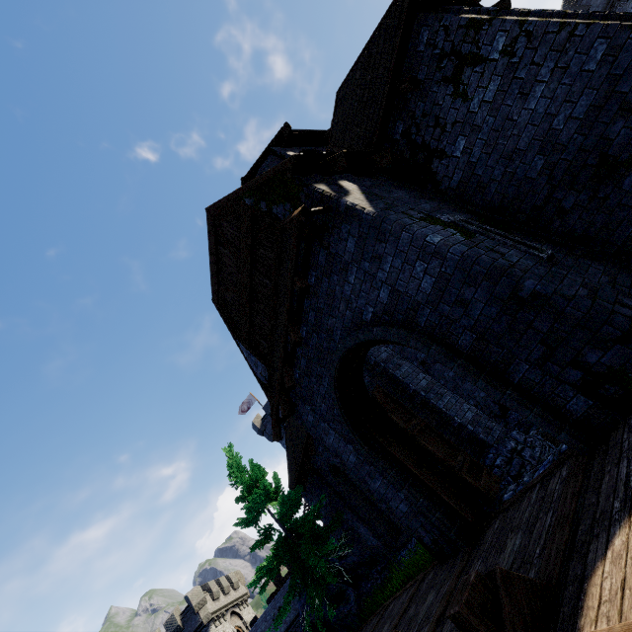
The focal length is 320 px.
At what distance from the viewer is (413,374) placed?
9.95 m

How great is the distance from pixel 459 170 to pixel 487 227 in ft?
6.04

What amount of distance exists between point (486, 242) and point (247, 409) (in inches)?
1551

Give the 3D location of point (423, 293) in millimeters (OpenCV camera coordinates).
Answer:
(1633, -339, 4816)

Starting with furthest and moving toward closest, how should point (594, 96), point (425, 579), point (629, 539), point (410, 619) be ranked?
point (425, 579) → point (410, 619) → point (594, 96) → point (629, 539)

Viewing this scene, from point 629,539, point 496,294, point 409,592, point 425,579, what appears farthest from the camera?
point 409,592

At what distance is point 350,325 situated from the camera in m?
6.25

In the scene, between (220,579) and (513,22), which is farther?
(220,579)

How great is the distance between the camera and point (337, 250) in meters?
5.72

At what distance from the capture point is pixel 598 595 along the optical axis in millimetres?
2223

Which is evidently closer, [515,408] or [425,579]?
[515,408]

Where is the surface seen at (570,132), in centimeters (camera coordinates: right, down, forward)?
(424, -305, 527)

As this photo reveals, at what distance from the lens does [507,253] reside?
4.41 m

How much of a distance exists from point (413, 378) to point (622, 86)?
756cm

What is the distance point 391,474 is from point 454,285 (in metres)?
4.39

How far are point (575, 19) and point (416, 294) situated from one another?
527 cm

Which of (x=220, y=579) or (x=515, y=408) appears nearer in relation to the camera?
(x=515, y=408)

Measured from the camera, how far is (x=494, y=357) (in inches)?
175

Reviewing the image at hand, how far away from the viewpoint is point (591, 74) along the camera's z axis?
16.0ft

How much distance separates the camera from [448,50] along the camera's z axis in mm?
6023

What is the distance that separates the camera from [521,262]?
13.9ft

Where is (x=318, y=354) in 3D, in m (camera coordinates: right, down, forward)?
(0.06, 0.88, 7.32)

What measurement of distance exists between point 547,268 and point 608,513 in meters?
2.81
